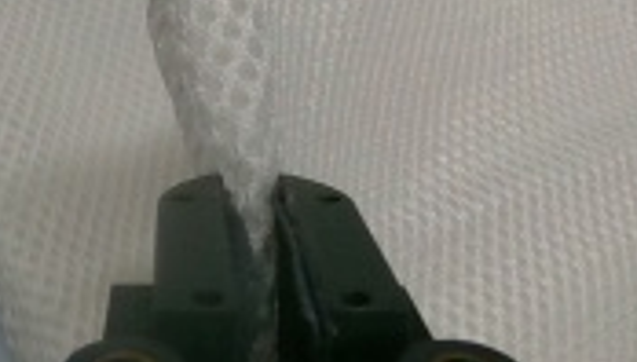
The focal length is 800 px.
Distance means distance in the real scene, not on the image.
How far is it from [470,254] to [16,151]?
10.7cm

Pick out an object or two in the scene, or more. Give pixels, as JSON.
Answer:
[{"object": "mesh cloth", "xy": [496, 85]}]

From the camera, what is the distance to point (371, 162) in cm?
19.4

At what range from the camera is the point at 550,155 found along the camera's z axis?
0.220m

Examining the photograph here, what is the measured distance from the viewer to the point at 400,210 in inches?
7.46

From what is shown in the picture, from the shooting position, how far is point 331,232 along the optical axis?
3.59 inches

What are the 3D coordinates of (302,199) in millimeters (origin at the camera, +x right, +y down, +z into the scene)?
(-2, 2, 99)

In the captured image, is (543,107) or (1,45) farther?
(543,107)

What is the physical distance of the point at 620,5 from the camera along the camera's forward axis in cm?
27.8

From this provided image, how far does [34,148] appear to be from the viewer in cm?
17.7

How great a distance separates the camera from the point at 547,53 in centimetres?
24.6

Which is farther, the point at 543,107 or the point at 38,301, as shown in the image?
the point at 543,107

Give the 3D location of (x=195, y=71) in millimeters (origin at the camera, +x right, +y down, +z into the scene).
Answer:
(-17, -15, 107)

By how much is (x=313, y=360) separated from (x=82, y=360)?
0.023 meters

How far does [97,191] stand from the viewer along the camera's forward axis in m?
0.176
